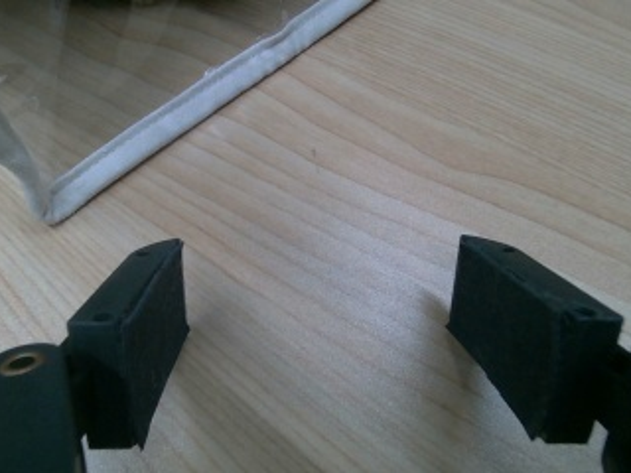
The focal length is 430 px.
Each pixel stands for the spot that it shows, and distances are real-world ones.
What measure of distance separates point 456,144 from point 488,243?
6.1cm

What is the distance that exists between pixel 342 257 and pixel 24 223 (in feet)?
0.30

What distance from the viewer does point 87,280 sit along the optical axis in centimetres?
11.0

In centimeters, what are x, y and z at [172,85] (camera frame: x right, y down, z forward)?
(-5.1, -5.4, 15.0)

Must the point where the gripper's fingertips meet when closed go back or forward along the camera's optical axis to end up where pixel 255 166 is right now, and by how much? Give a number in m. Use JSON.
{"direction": "forward", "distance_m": 0.020}

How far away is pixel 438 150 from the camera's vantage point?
0.455ft

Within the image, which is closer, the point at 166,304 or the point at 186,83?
the point at 166,304

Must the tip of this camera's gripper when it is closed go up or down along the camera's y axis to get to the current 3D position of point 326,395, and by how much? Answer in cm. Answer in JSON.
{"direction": "down", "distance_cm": 2.8}

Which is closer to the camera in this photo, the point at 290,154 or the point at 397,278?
the point at 397,278

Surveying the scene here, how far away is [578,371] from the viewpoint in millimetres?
65

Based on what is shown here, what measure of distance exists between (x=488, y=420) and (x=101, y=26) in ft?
0.62

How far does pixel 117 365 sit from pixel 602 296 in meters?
0.12

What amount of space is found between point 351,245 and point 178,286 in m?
0.05

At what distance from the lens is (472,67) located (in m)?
0.16

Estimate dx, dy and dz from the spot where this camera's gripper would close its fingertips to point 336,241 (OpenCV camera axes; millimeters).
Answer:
(5, -7, 7)

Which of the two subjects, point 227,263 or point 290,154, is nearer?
point 227,263

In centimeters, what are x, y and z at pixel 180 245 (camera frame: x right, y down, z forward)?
(-2.8, 0.2, 8.7)

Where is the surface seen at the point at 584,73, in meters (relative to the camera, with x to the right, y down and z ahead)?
(0.096, -0.058, 0.160)

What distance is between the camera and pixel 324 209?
0.410 feet

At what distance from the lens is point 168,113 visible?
139 mm

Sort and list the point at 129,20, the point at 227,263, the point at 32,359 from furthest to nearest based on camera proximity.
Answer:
the point at 129,20, the point at 227,263, the point at 32,359

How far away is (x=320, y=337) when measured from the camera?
106 millimetres

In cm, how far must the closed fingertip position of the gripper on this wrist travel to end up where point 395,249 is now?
2.3

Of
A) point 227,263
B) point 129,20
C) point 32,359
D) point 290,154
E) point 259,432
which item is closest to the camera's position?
point 32,359

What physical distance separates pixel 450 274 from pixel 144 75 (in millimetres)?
125

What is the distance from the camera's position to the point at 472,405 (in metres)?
0.10

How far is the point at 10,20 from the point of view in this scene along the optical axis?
16.5 centimetres
